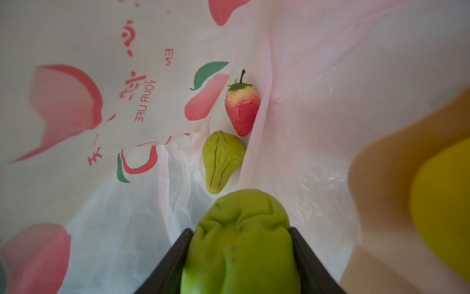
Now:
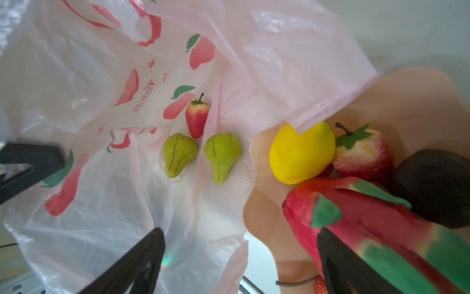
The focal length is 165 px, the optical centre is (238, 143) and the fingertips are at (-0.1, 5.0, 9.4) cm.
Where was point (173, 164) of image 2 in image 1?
[215, 176]
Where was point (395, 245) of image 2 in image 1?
out of view
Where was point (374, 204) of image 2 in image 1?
out of view
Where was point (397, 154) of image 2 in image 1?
out of view
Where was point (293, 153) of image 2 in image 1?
out of view
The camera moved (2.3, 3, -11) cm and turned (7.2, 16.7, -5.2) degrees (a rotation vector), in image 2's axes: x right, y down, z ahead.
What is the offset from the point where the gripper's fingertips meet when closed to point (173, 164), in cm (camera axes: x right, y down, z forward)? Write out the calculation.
In image 1: (215, 176)
Lens distortion: small
With the camera's turn undone = (215, 176) rotated by (-7.2, -16.7, 5.2) degrees = (156, 198)
Parallax in y = 198 − 164 = 34 px
Pixels from centre = 198 − 143 = 55 px
Depth = (focal length × move down − pixels from centre × move ahead) / parallax = (165 × 3 − 55 × (-11)) / 34 = (495 − (-605)) / 34 = 1100 / 34 = 32.4 cm
Right of the camera ≈ -12.9 cm
Down from the camera ≈ 3.8 cm
Offset = (right, down, depth) − fingertips = (-12.9, 3.8, 32.4) − (-0.1, 5.0, 9.4) = (-12.8, -1.2, 23.0) cm
Would closing now pinch that exact spot? no
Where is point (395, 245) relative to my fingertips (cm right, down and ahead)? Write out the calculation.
In image 1: out of view, so can't triangulate
Depth ≈ 12.0 cm
Right of the camera ≈ 11.5 cm
Down from the camera ≈ 7.0 cm
Offset = (right, down, depth) − fingertips = (11.5, 7.0, 12.0) − (-0.1, 5.0, 9.4) = (11.6, 2.0, 2.6) cm
Would closing now pinch that exact spot? no
